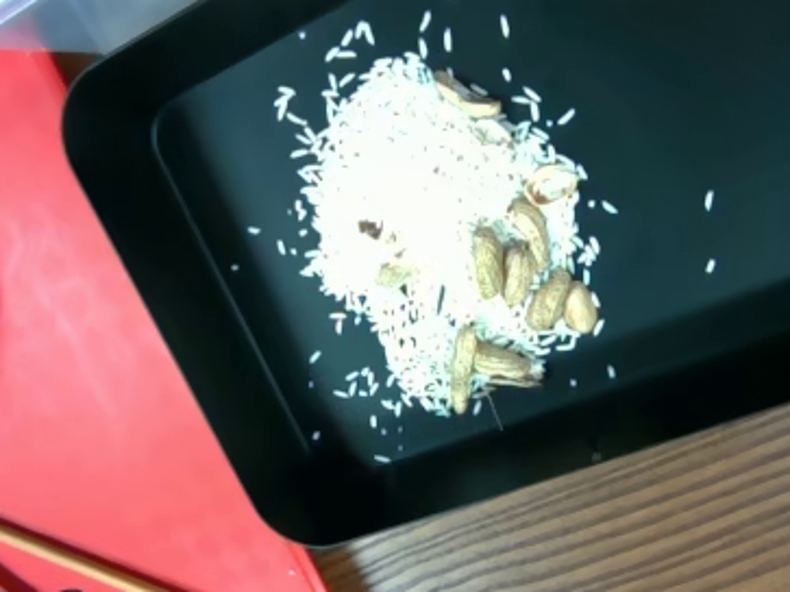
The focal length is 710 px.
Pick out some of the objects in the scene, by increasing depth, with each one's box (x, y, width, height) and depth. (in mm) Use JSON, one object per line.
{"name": "peanut", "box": [474, 226, 31, 74], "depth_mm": 249}
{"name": "peanut", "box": [509, 198, 42, 74], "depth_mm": 250}
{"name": "peanut", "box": [503, 246, 32, 61], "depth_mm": 256}
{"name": "white rice pile", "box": [303, 52, 278, 362], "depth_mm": 256}
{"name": "peanut", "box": [527, 270, 45, 61], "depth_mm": 260}
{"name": "peanut", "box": [564, 281, 34, 52], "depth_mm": 262}
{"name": "peanut", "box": [450, 326, 29, 90], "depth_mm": 266}
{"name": "peanut", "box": [474, 344, 64, 37], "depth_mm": 267}

